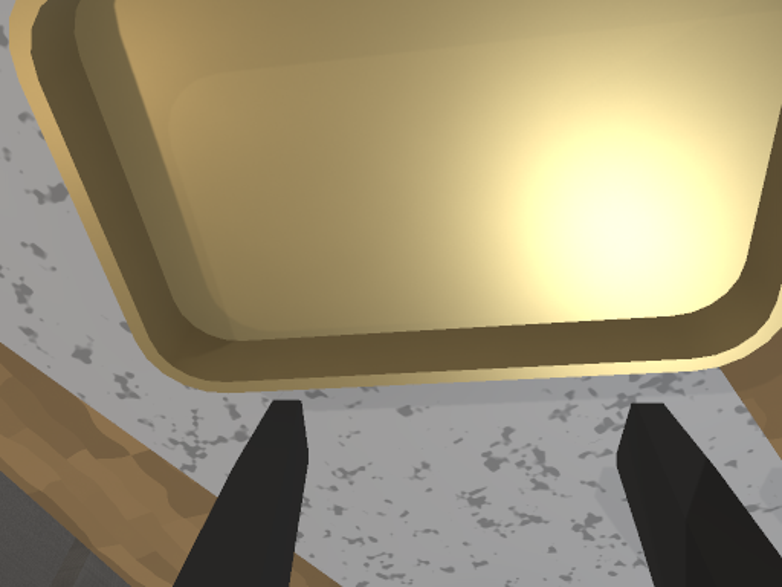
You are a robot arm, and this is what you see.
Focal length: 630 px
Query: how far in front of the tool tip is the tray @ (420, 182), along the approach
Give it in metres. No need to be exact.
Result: About 0.09 metres.
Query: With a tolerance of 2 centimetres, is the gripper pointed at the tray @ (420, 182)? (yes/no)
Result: Yes.
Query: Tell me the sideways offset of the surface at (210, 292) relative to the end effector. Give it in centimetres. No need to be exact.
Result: 8 centimetres left.
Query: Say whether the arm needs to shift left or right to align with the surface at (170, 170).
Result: Left.
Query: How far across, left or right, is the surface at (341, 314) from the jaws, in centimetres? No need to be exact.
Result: 3 centimetres left.
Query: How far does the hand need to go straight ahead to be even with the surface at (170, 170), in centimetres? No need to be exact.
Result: About 9 centimetres.
